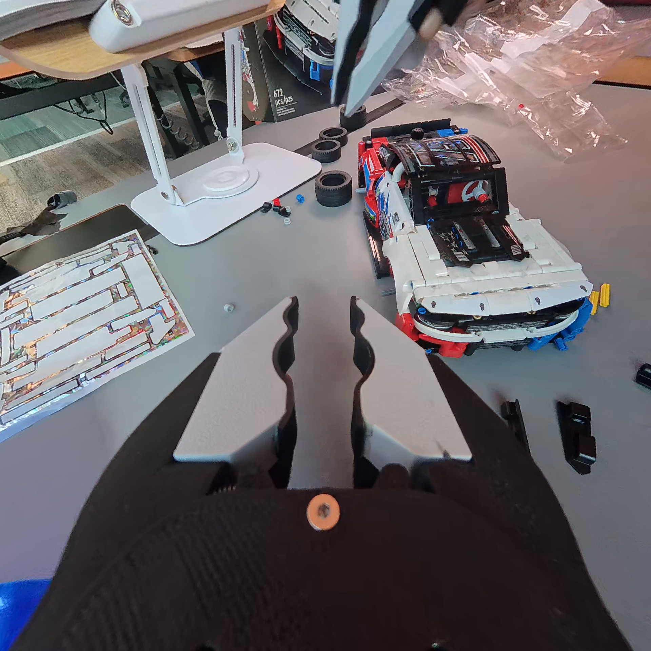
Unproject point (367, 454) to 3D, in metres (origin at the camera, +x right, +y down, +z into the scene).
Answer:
(0.011, 0.035, 0.074)

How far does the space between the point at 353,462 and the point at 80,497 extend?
163 millimetres

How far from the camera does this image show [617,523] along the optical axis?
13.4 cm

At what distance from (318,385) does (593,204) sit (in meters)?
0.333

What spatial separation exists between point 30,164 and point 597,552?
3.813 meters

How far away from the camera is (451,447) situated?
66 mm

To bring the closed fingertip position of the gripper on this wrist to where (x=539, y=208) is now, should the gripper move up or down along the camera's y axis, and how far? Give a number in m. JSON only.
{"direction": "up", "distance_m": 0.107}

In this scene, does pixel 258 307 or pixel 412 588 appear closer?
pixel 412 588

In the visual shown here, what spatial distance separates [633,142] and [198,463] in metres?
0.559

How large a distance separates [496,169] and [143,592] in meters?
0.280

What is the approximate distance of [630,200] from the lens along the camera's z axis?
27.5 cm

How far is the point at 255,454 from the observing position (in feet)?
0.217

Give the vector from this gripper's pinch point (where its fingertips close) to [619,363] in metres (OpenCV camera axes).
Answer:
(0.193, 0.040, 0.027)

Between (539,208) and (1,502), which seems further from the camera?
(539,208)

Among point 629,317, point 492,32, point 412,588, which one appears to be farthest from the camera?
point 492,32

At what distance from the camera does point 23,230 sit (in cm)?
34.2

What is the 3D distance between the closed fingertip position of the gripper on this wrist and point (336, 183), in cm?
23.6

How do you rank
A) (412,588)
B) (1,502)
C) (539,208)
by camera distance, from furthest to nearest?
1. (539,208)
2. (1,502)
3. (412,588)

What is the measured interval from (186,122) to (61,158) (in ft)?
3.789

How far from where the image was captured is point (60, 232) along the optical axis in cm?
34.1

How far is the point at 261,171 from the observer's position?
0.380 metres

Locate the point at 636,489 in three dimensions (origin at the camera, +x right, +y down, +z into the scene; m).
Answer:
(0.160, 0.085, 0.140)

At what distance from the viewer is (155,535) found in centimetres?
4.7

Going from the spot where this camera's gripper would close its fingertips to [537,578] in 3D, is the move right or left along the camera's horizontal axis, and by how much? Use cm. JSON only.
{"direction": "right", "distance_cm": 3.3}

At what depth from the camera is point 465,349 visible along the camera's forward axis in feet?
0.588

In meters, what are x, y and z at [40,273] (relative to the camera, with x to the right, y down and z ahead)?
(-0.305, -0.055, 0.292)

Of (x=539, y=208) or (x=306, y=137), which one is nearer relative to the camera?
(x=539, y=208)
